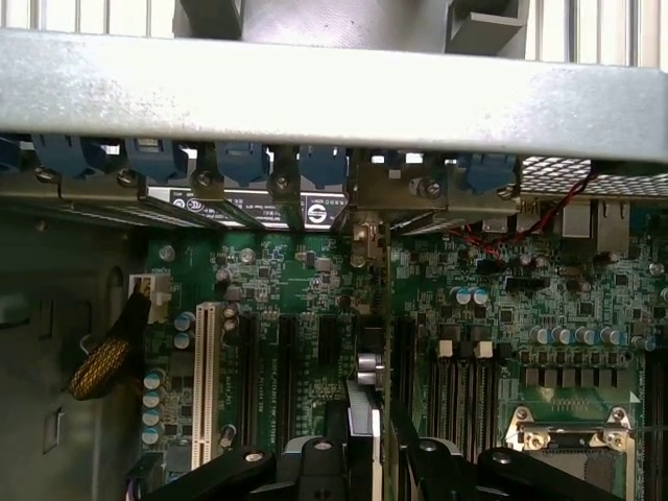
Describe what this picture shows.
A gripper reaches into an open computer case with a green circuit board, expansion slots and a row of blue clips along a metal edge.
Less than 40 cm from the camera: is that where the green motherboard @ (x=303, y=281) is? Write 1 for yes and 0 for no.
1
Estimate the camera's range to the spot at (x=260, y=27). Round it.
24 cm.
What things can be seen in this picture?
Green circuit board, blue clips, slots, cable, metal case, gripper
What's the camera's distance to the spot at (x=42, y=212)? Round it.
13 cm.
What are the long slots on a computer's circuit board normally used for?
Plugging in cards or memory
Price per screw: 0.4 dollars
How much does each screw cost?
Each screw costs 0.4 dollars.
